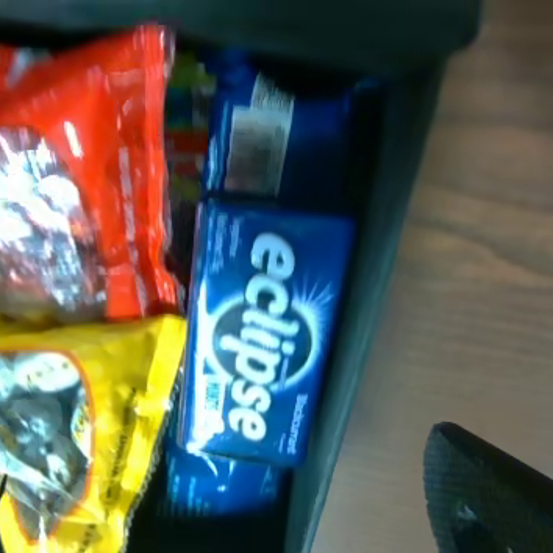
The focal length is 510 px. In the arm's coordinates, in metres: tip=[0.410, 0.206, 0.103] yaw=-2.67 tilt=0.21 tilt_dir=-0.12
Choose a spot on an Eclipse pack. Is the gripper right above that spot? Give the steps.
Eclipse pack: pixel (264, 338)
Spot straight below the gripper: (233, 355)
Error right in the image ≈ 0.009 m
Error up in the image ≈ 0.006 m
Image right, in the arm's axes = (cos(yaw), sin(yaw)) = (cos(-2.67), sin(-2.67)) = (-0.891, -0.454)
Image up, in the arm's axes = (-sin(yaw), cos(yaw)) = (0.454, -0.891)
Move = error right · image right + error up · image up = 0.009 · (-0.891, -0.454) + 0.006 · (0.454, -0.891) = (-0.005, -0.009) m
Goal = tip + move = (0.410, 0.206) + (-0.005, -0.009) = (0.405, 0.197) m
Distance to move = √((-0.005)² + (-0.009)²) = 0.010 m
Lined up (within 0.02 m)? 0.010 < 0.02, so yes
